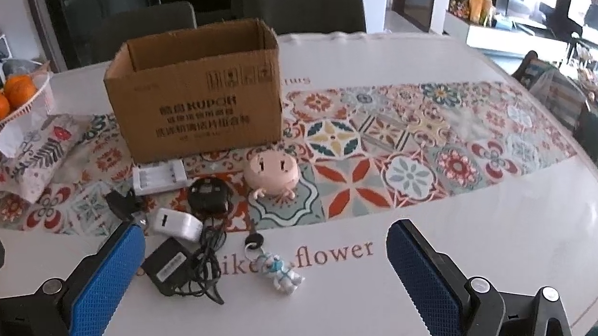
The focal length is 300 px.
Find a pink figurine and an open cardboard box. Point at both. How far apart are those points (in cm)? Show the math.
Pink figurine: at (272, 175), depth ≈ 35.0 cm
Open cardboard box: at (196, 97), depth ≈ 36.7 cm
Gap across the image ≈ 13.8 cm
Depth gap = 36.7 - 35.0 = 1.7 cm
Total distance = √(gap across the image² + depth gap²) = √(13.8² + 1.7²) = 13.9 cm
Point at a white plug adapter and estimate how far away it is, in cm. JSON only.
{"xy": [177, 223], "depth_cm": 29.3}
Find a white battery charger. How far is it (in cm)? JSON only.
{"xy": [160, 178], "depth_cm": 38.8}
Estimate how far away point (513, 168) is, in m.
0.36
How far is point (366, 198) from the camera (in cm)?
35.7
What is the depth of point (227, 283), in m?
0.28
